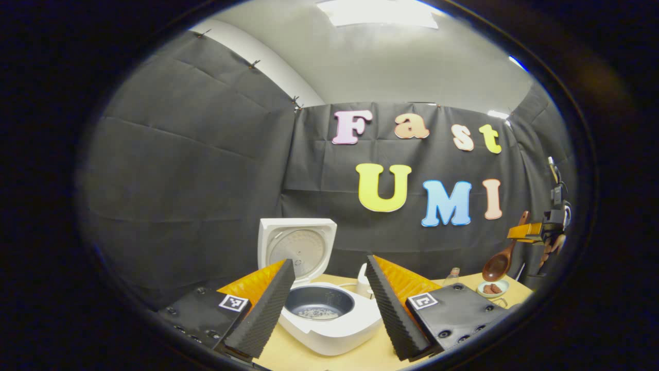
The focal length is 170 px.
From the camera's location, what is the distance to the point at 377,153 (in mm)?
1065

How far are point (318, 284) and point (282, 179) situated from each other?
92.7cm

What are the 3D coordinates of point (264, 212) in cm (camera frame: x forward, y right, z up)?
(106.0, -44.6, -19.0)

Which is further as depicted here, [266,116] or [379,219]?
[266,116]

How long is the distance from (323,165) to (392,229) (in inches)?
27.07

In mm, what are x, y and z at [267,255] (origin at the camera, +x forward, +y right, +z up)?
(413, -177, -221)

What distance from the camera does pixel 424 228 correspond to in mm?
858

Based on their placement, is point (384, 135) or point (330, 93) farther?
point (330, 93)

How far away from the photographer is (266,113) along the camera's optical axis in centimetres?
104.7

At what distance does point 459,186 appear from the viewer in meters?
0.813

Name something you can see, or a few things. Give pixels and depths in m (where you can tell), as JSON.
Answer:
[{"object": "open rice cooker", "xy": [324, 314]}, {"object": "small plate", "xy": [492, 289]}, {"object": "wooden table", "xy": [318, 359]}, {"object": "raised cooker lid", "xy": [297, 247], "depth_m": 0.484}]

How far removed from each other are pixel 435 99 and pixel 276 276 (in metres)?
3.336

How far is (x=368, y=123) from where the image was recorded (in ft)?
3.806

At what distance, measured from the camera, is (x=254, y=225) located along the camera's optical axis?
957mm

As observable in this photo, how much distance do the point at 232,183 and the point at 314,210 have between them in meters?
0.571

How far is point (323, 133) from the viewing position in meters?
1.261

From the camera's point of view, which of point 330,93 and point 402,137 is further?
point 330,93

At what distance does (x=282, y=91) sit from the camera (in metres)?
1.189
